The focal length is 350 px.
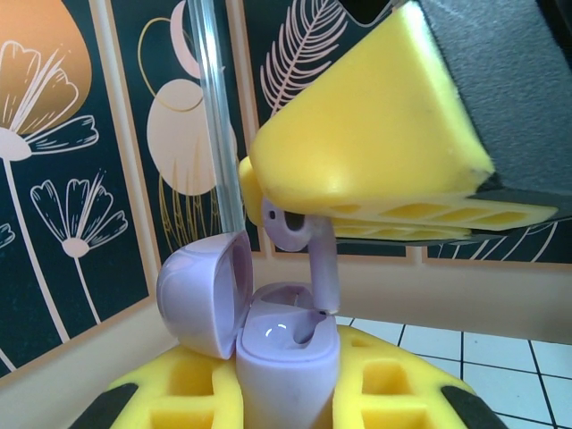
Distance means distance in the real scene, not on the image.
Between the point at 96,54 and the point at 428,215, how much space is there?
670mm

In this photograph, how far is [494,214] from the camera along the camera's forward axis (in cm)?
7.1

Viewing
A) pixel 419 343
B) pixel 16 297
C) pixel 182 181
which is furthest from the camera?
pixel 182 181

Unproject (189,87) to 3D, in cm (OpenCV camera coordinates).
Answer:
(-20.9, -28.6, 77.9)

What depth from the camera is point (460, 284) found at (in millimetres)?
687

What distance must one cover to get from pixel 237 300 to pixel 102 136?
61.1 cm

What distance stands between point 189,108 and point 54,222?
0.379 metres

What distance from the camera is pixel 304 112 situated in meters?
0.062

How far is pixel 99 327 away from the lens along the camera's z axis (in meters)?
0.580

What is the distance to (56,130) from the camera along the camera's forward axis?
52.4 centimetres

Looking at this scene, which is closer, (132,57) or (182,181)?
(132,57)

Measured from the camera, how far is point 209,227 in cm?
83.6

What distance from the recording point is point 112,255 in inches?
23.81

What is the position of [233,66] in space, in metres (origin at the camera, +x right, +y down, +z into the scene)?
(-0.115, -0.341, 0.800)

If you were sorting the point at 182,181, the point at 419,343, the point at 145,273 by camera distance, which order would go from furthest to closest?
1. the point at 182,181
2. the point at 145,273
3. the point at 419,343

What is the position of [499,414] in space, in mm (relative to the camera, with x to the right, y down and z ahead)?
(274, 252, 446)

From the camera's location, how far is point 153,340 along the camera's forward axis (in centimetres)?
67.6

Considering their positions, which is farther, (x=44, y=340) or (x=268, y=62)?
(x=268, y=62)

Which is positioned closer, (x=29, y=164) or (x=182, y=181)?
(x=29, y=164)

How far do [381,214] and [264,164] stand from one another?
2.6 cm

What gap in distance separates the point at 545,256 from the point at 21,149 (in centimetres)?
84.8

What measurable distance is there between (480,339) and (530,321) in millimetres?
124

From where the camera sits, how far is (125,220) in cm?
63.0
